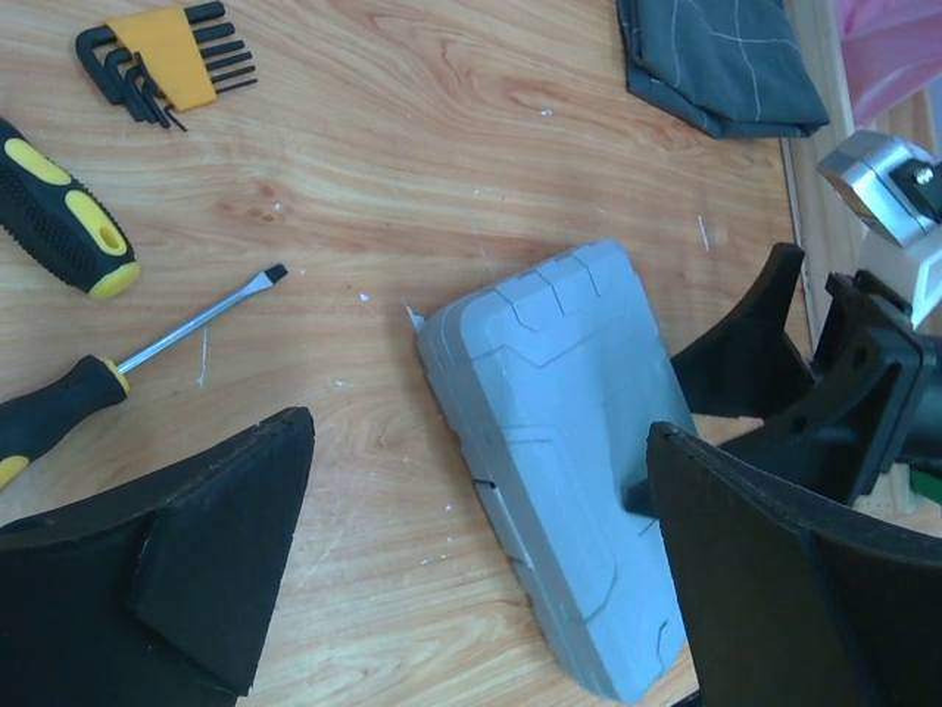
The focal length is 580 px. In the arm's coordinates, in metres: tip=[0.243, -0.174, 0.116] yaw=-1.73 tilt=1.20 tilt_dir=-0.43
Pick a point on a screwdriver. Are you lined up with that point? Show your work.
Screwdriver: pixel (50, 214)
Spot straight below the gripper: (328, 450)
Error right in the image ≈ -0.104 m
Error up in the image ≈ 0.061 m
Image right, in the arm's axes = (cos(yaw), sin(yaw)) = (cos(-1.73), sin(-1.73)) = (-0.159, -0.987)
Image up, in the arm's axes = (-sin(yaw), cos(yaw)) = (0.987, -0.159)
Move = error right · image right + error up · image up = -0.104 · (-0.159, -0.987) + 0.061 · (0.987, -0.159) = (0.077, 0.093) m
Goal = tip + move = (0.243, -0.174) + (0.077, 0.093) = (0.320, -0.081) m
Length of the move = √(0.077² + 0.093²) = 0.121 m
Lined up (within 0.02 m)? 0.121 ≥ 0.02, so no
